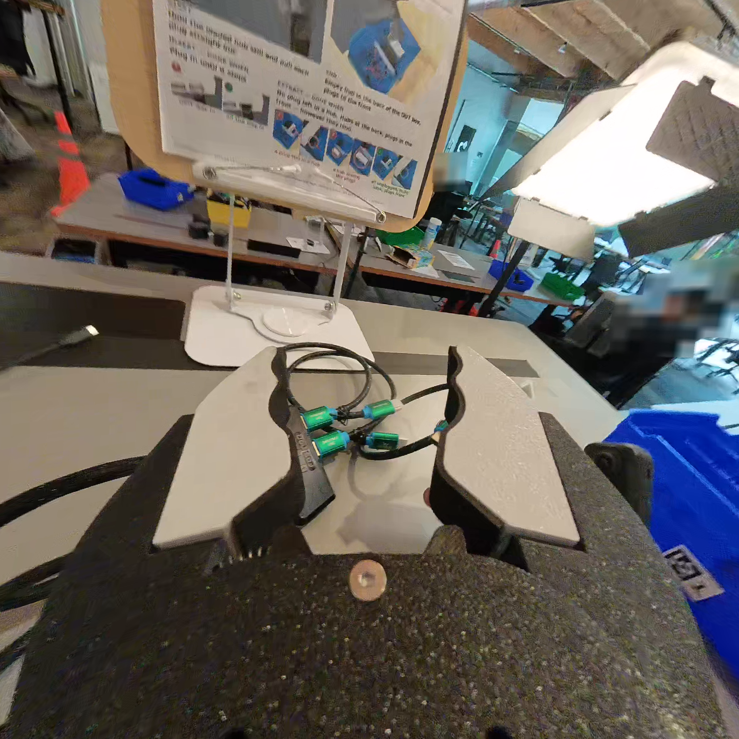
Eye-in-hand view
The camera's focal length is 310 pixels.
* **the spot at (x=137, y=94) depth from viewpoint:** 27.2 cm
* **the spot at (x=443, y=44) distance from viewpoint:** 33.6 cm
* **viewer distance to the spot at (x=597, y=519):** 6.2 cm
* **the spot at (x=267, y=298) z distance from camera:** 45.9 cm
